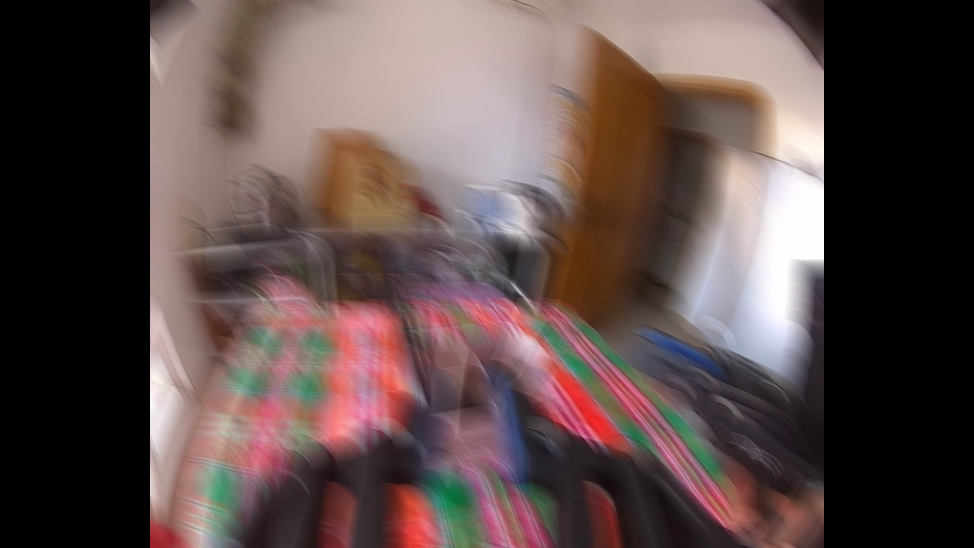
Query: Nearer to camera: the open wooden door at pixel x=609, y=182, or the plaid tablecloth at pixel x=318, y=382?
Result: plaid tablecloth
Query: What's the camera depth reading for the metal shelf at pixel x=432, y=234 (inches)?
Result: 46.7
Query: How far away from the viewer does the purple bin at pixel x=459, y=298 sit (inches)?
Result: 59.3
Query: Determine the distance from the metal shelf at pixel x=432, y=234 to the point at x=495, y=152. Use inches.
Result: 28.4
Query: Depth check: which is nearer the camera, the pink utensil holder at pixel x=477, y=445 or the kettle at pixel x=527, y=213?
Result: pink utensil holder
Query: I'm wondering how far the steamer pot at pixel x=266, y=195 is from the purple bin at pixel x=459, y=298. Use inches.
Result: 44.3
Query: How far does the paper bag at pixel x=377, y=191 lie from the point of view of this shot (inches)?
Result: 45.8
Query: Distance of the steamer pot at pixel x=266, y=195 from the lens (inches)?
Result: 35.9
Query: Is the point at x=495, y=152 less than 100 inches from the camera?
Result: yes
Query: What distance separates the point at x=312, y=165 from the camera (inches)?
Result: 47.5
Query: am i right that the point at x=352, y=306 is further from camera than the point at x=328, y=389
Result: yes
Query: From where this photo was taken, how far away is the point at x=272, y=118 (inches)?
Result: 39.1
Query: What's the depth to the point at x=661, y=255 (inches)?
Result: 128.5
